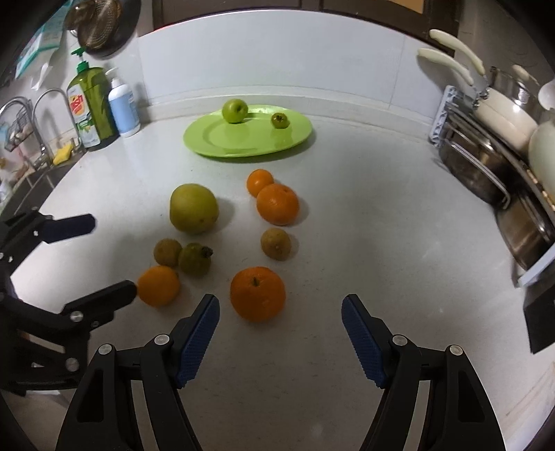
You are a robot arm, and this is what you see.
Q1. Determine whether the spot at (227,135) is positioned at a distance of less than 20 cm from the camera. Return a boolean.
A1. False

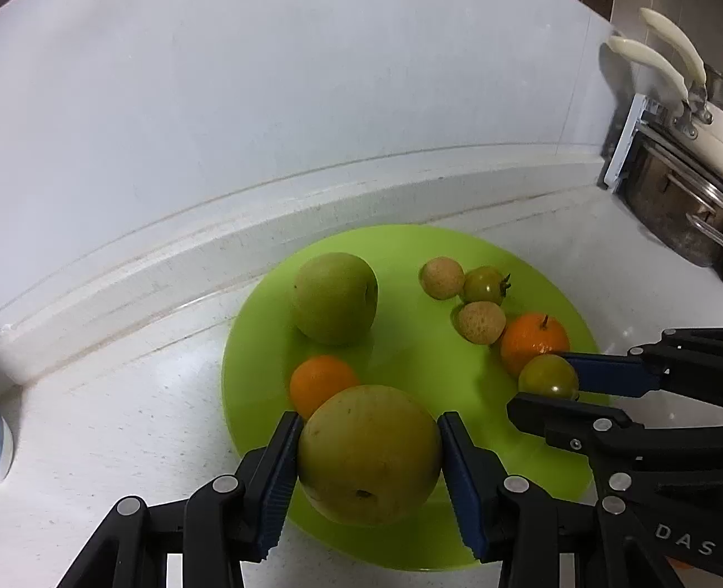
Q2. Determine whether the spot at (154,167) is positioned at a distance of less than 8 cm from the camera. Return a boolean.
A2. False

